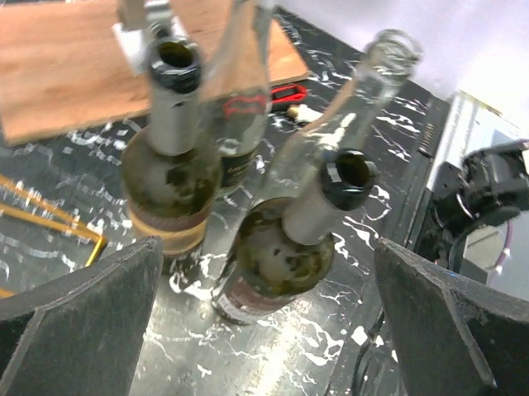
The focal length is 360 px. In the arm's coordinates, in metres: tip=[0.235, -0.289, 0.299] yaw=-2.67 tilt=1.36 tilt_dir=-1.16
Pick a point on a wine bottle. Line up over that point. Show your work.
Wine bottle: at (340, 129)
Where the gripper would land: (203, 331)
Offset right in the picture ≈ 0.068 m
Offset up in the picture ≈ 0.114 m
Picture right, in the arm's axes = (cos(yaw), sin(yaw)) = (cos(-2.67), sin(-2.67)) = (-0.891, -0.454)
Picture up, in the arm's axes = (-sin(yaw), cos(yaw)) = (0.454, -0.891)
Move = offset right × picture right + offset up × picture up = 0.068 × (-0.891, -0.454) + 0.114 × (0.454, -0.891) = (-0.009, -0.132) m
Goal = tip + move = (0.235, -0.289) + (-0.009, -0.132) = (0.226, -0.421) m
Length of the move = √((-0.009)² + (-0.132)²) = 0.132 m
Lined up before the move (within 0.02 m)? 0.132 ≥ 0.02, so no
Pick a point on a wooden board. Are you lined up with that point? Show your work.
Wooden board: at (65, 87)
Where the gripper would land: (203, 331)
Offset right in the picture ≈ -0.207 m
Offset up in the picture ≈ 0.294 m
Picture right, in the arm's axes = (cos(yaw), sin(yaw)) = (cos(-2.67), sin(-2.67)) = (-0.891, -0.454)
Picture up, in the arm's axes = (-sin(yaw), cos(yaw)) = (0.454, -0.891)
Move = offset right × picture right + offset up × picture up = -0.207 × (-0.891, -0.454) + 0.294 × (0.454, -0.891) = (0.318, -0.168) m
Goal = tip + move = (0.235, -0.289) + (0.318, -0.168) = (0.553, -0.457) m
Length of the move = √(0.318² + (-0.168)²) = 0.360 m
Lined up (within 0.02 m)? 0.360 ≥ 0.02, so no
